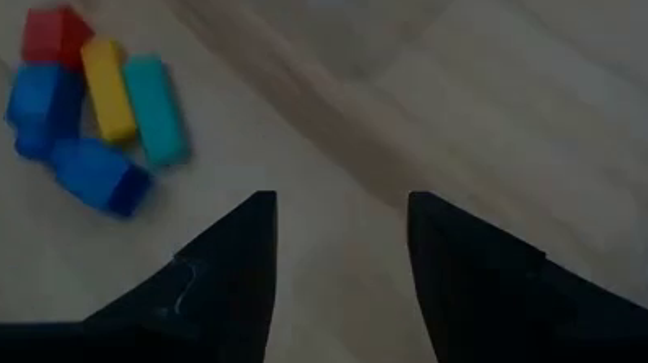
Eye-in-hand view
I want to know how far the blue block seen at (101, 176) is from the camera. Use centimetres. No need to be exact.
30

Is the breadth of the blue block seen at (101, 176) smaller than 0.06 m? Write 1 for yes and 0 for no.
1

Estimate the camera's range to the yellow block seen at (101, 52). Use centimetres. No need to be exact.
35

